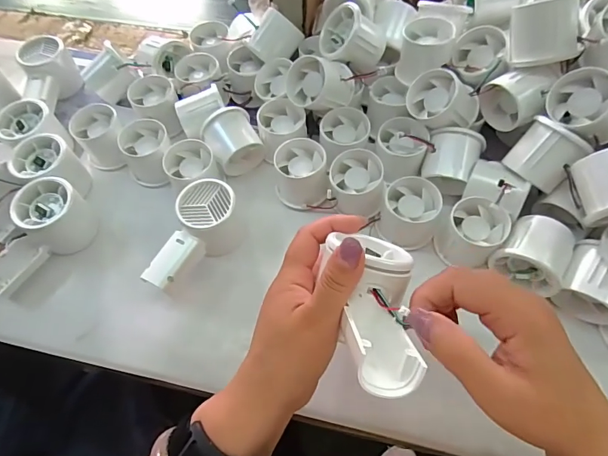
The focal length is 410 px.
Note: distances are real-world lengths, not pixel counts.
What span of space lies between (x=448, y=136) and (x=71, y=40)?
53.0 centimetres

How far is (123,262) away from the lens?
407 mm

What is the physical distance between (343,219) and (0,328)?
33.7 cm

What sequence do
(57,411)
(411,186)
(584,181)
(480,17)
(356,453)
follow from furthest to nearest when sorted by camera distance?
(356,453) → (57,411) → (480,17) → (411,186) → (584,181)

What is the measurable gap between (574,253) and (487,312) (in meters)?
0.191

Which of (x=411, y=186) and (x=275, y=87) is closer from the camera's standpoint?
(x=411, y=186)

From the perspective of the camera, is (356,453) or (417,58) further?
(356,453)

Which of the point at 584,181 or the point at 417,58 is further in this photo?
the point at 417,58

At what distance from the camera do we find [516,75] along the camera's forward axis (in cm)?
37.9

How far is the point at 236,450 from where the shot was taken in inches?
9.58

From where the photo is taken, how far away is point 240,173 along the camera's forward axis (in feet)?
1.490

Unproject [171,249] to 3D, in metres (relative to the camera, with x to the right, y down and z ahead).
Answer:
(-0.119, 0.019, 0.367)

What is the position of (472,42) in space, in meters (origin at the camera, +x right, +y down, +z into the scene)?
(0.172, -0.189, 0.422)

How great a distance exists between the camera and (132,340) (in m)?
0.366

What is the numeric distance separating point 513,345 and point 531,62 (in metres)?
0.280

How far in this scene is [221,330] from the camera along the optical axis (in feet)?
1.216

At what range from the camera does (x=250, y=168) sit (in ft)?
1.499

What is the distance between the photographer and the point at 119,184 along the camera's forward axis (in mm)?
447

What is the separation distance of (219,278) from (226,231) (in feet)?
0.163

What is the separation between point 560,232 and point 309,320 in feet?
0.827

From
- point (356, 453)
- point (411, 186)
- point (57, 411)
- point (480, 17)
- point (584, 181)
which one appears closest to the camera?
point (584, 181)

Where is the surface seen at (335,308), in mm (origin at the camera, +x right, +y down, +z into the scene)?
(18, 48, 245)

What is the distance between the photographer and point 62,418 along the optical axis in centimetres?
64.1
